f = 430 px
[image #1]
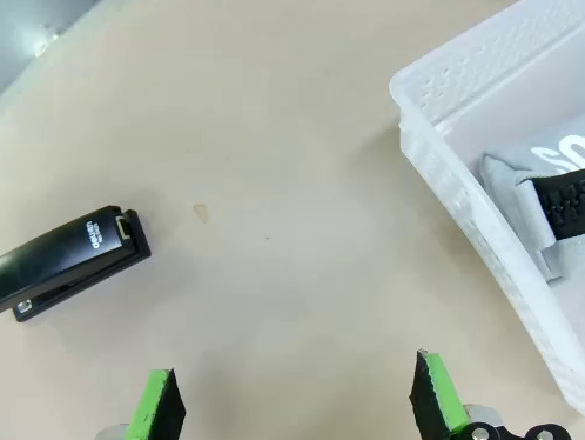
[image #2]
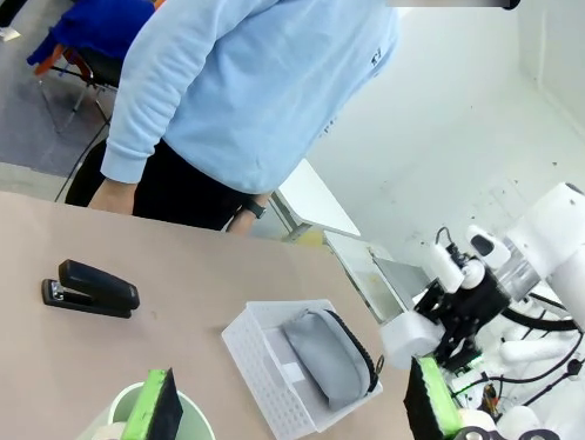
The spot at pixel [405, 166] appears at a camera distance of 3512 mm.
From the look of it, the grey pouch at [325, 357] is 732 mm from the camera.
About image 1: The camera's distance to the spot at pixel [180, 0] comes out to 292 mm.
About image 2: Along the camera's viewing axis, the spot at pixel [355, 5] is 641 mm out.
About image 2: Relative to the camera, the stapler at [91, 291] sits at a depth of 436 mm.
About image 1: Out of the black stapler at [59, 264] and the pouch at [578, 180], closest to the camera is the pouch.
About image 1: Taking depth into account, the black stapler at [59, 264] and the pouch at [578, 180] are 268 mm apart.
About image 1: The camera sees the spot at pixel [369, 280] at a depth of 238 mm.
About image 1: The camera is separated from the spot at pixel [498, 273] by 215 mm.
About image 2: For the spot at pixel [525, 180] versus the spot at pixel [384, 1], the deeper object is the spot at pixel [525, 180].
